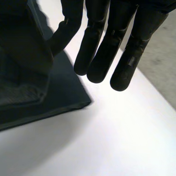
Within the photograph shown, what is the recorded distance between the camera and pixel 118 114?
13.05 inches

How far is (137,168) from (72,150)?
0.137 m

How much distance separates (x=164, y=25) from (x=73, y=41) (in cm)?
35.4

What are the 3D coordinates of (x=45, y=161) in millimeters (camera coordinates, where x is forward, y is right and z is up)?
(176, -53, -92)

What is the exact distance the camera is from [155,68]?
1.946 ft

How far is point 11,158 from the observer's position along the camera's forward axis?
15.6 centimetres

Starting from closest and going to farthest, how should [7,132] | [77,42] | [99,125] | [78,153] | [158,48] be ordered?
1. [7,132]
2. [78,153]
3. [99,125]
4. [77,42]
5. [158,48]

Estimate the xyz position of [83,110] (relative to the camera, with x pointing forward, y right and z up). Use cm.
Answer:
(27.2, -0.8, -4.1)

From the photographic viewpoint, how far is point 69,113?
0.246 meters

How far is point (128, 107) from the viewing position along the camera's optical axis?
37.8cm

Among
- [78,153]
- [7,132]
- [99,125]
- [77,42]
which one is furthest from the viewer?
[77,42]

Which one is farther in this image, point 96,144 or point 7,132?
point 96,144

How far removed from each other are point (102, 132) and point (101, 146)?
0.094ft

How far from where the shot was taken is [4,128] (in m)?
0.169

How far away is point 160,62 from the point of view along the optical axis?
1.899 ft

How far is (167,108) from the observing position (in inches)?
21.62

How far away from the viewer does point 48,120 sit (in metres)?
0.213

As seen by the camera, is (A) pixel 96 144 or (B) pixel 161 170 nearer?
(A) pixel 96 144

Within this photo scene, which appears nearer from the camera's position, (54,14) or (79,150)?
(79,150)

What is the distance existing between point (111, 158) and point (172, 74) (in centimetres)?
45.7

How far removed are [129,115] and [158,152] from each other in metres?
0.103

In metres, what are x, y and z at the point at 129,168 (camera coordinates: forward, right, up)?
(0.255, 0.071, -0.138)

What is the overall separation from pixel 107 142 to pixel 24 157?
5.74 inches
